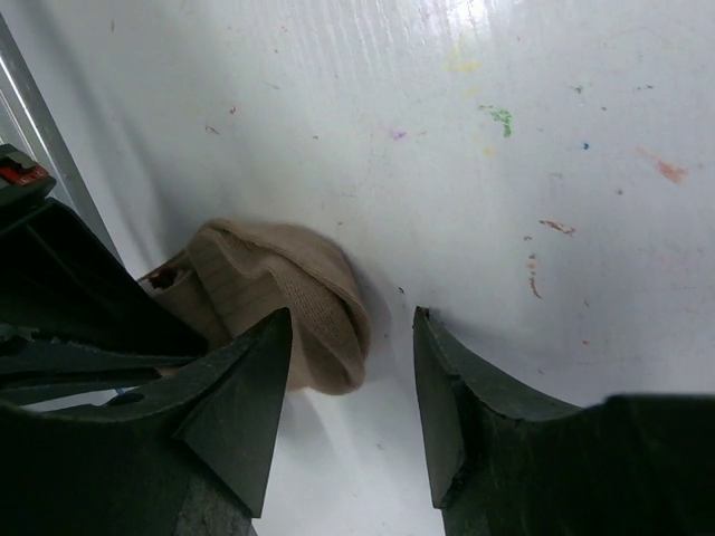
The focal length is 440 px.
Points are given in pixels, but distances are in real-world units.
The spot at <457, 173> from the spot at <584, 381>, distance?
7.2 centimeters.
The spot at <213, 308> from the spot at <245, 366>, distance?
9.9 centimeters.
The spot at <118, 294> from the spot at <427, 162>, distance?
12.8 centimeters.
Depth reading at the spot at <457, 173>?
12.3 centimeters.
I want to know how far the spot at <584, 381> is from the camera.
12.9 centimeters.
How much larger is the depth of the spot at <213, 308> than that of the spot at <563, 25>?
9.2 centimeters.
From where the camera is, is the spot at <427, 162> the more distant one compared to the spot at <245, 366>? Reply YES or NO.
YES.
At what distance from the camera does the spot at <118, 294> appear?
16.9 centimeters.
